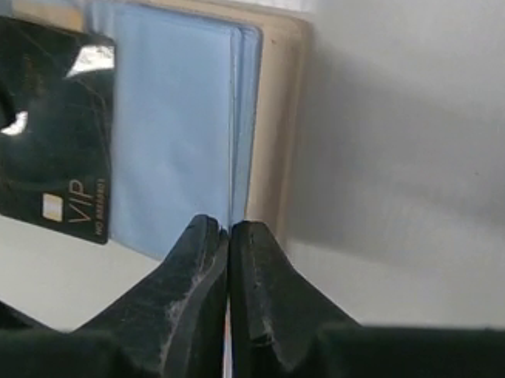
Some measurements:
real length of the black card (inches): 3.4
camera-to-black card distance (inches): 9.3
